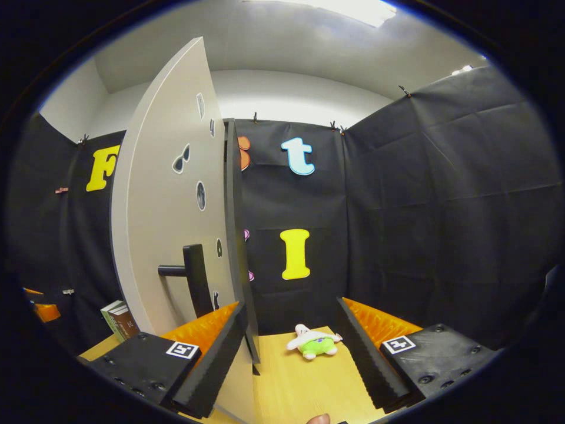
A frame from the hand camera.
Query: quick check: the point at 346,126 or the point at 410,281 closer to cam?
Result: the point at 410,281
Query: quick check: the point at 407,317 or the point at 365,97 closer to cam?
Result: the point at 407,317
Query: quick check: the point at 268,100 or the point at 208,348 closer to cam?
Result: the point at 208,348
